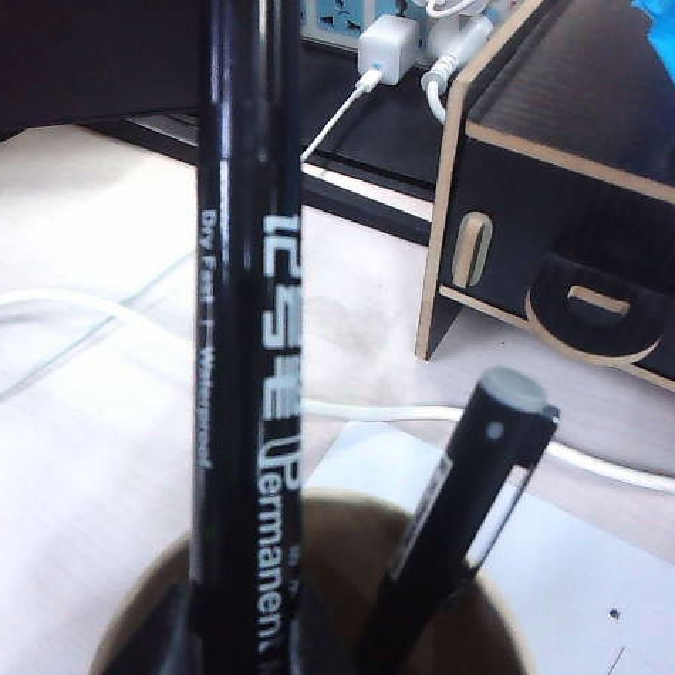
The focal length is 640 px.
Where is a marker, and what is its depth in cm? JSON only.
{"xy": [245, 357], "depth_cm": 9.1}
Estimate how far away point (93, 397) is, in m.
0.262
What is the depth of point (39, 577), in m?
0.217
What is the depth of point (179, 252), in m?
0.315
